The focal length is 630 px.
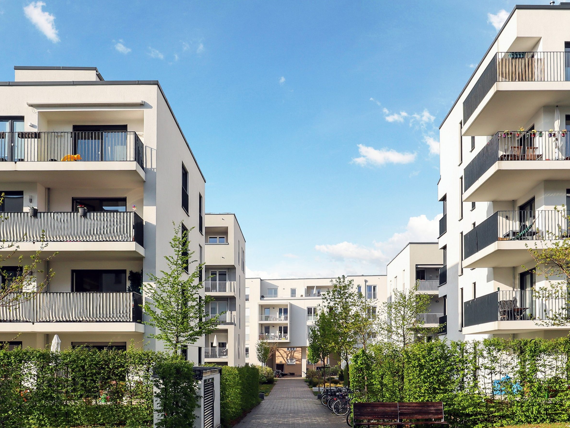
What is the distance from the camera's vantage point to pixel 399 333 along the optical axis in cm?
3334

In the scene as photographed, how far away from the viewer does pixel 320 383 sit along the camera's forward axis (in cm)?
4611

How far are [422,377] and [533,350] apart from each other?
111 inches

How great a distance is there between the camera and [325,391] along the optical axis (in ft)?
92.2

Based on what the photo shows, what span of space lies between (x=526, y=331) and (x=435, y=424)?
811 cm

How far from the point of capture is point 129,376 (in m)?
16.6

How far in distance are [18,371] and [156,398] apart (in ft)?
16.8

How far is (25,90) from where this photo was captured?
2203cm

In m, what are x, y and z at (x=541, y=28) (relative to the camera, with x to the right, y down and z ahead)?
(8.56, -6.18, 21.14)

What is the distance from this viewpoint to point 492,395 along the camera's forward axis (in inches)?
629

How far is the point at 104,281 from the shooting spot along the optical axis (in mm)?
22445

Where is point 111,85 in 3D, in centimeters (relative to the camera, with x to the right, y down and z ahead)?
(-611, -451, 2197)

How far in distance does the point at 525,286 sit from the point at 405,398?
8.79 meters

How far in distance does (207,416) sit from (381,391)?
6203mm

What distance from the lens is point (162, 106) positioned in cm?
2280

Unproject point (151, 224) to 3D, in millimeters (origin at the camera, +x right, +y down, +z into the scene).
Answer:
(-4648, 348, 21724)

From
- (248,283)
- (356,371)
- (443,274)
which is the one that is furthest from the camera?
(248,283)

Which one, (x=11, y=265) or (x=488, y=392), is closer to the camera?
(x=488, y=392)

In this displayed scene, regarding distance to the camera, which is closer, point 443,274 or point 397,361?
point 397,361

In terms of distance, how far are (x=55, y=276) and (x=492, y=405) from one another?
14.9 meters

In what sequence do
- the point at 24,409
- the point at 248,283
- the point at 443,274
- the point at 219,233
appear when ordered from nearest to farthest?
the point at 24,409, the point at 443,274, the point at 219,233, the point at 248,283

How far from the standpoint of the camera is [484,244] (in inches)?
886

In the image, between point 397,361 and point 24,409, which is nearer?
point 24,409
